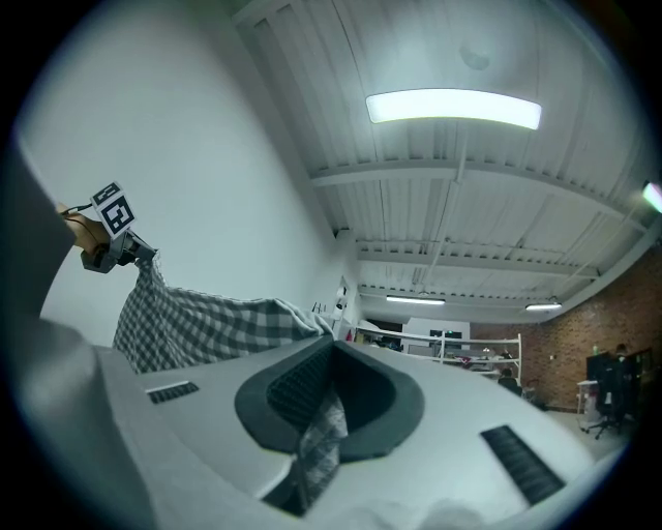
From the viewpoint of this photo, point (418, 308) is 3.55 metres away.
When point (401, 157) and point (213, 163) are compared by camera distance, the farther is point (401, 157).
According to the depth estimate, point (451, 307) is 3.22 metres from the camera.
